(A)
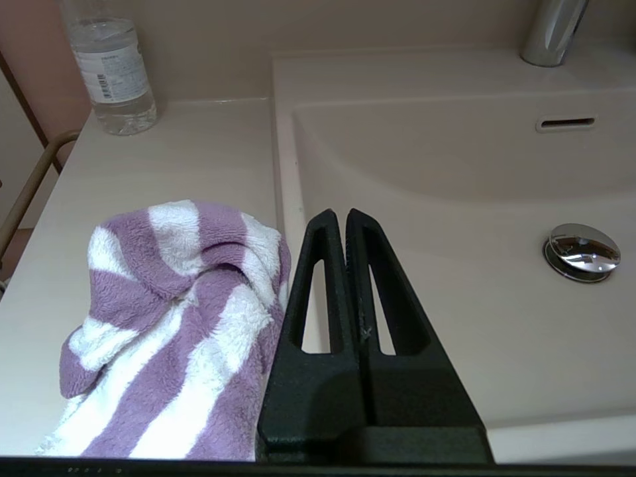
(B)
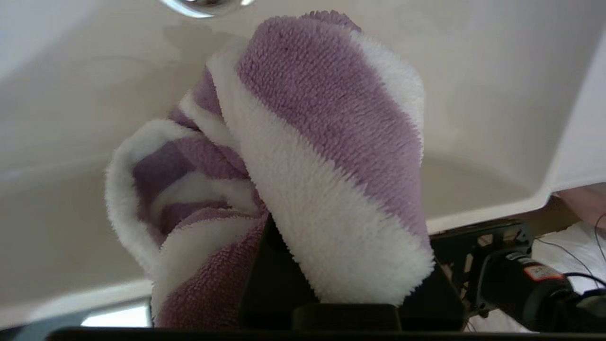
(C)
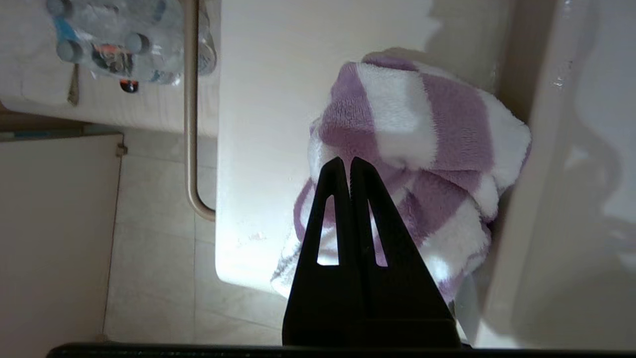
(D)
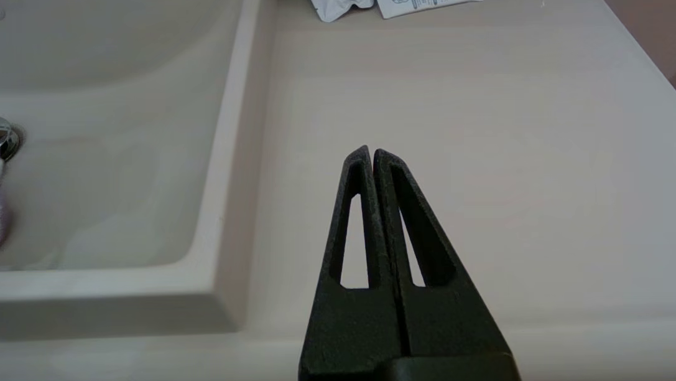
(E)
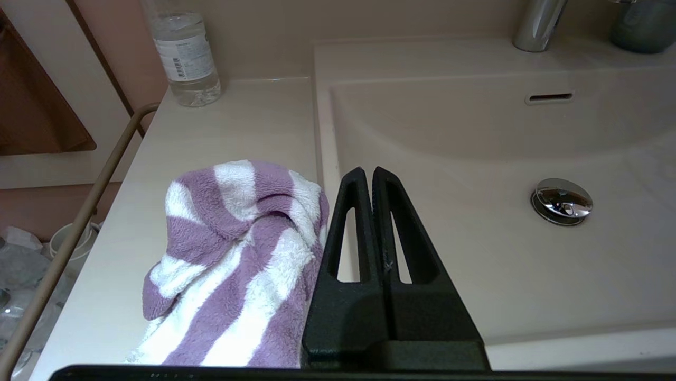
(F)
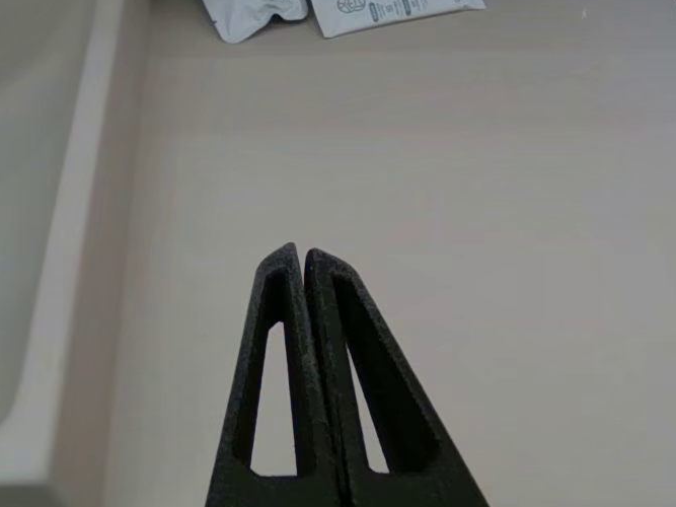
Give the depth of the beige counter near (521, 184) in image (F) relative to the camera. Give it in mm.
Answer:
373 millimetres
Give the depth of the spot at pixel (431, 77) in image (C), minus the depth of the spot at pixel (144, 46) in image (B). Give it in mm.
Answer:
-98 millimetres
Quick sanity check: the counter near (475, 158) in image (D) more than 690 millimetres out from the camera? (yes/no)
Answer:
no
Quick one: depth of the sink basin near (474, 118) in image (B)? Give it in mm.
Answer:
324 millimetres
